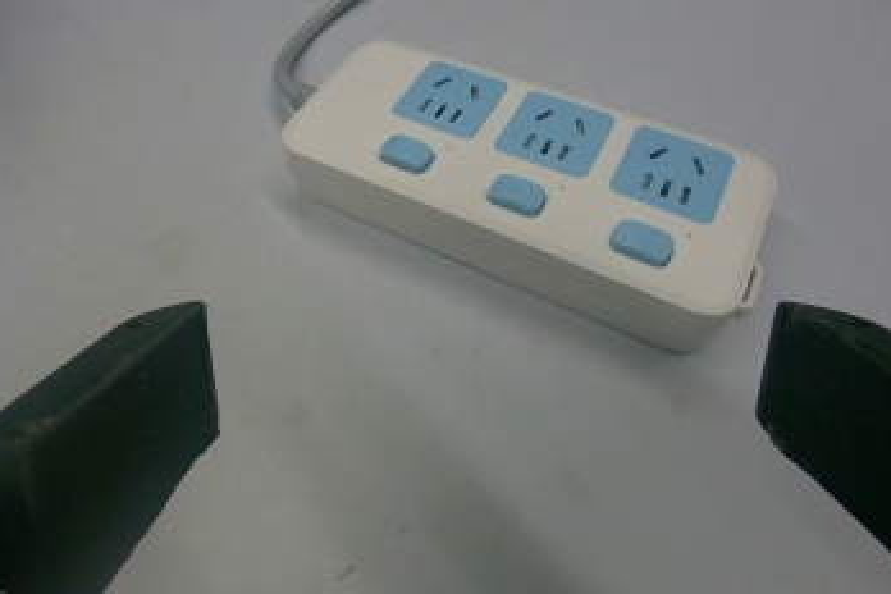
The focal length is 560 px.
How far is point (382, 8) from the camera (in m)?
0.291
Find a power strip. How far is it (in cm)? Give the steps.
Pixel: (595, 203)
Edge pixels: (295, 113), (759, 268)
Apparent size = √((759 − 295)² + (268 − 113)²) = 489 px
True size ≈ 16.7 cm
Distance from the camera = focal length × true size ÷ apparent size = 560 × 16.7 ÷ 489 = 19.1 cm
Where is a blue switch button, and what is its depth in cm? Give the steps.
Pixel: (641, 241)
Edge pixels: (616, 231), (671, 253)
Apparent size = √((671 − 616)² + (253 − 231)²) = 59 px
True size ≈ 1.7 cm
Distance from the camera = focal length × true size ÷ apparent size = 560 × 1.7 ÷ 59 = 16.1 cm
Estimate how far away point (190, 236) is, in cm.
21.7
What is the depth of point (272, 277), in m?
0.205
